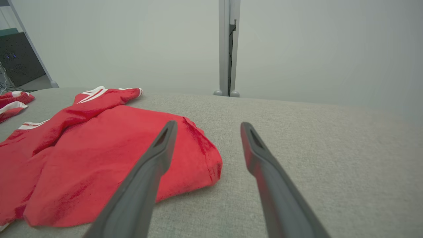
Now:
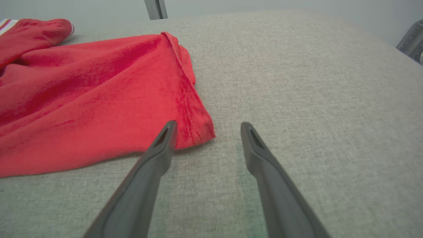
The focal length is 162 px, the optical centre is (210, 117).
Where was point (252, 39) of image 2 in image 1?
[341, 150]
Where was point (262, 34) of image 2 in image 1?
[350, 145]
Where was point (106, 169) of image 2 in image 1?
out of view
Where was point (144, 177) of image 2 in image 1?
on the gripper
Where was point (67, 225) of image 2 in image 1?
out of view
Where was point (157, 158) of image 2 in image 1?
on the gripper
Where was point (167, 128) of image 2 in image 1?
on the gripper
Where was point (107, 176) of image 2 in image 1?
out of view
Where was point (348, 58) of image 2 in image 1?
out of view
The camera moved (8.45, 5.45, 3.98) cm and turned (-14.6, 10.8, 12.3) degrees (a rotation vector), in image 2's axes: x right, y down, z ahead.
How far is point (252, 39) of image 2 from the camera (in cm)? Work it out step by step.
Same point in image 1: (341, 150)
Lens distortion: small
With the camera's turn undone = (341, 150) rotated by (14.6, -10.8, -12.3) degrees = (296, 85)
Disparity in y = 85 - 39 = 46 px
Pixels from centre = 85 - 117 = -32 px
Depth = (focal length * move down - pixels from centre * move ahead) / disparity = (162 * 5.45 - (-32) * 3.98) / 46 = (882.9 - (-127.36)) / 46 = 1010.26 / 46 = 22.0 cm
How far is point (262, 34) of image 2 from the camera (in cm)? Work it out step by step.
Same point in image 1: (350, 145)
Lens distortion: too large to triangulate
Depth: about 22.4 cm
